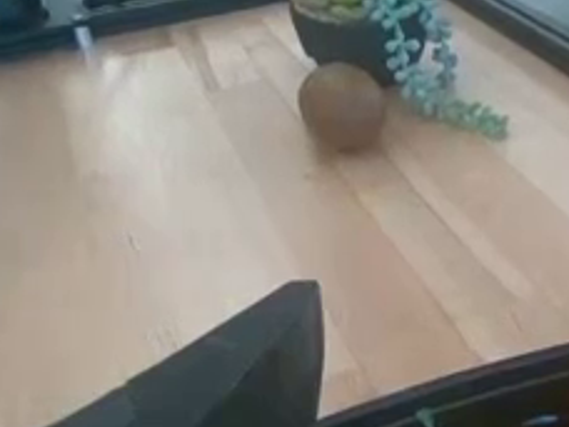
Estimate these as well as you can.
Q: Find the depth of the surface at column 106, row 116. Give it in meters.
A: about 0.606 m
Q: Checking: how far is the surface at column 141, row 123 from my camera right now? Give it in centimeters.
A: about 58.6 cm
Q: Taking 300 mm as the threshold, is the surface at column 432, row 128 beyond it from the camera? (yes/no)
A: yes
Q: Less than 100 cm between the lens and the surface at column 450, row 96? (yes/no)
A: yes
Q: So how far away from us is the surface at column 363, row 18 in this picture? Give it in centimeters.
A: about 53.4 cm
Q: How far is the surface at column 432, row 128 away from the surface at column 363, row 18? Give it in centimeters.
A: about 8.7 cm
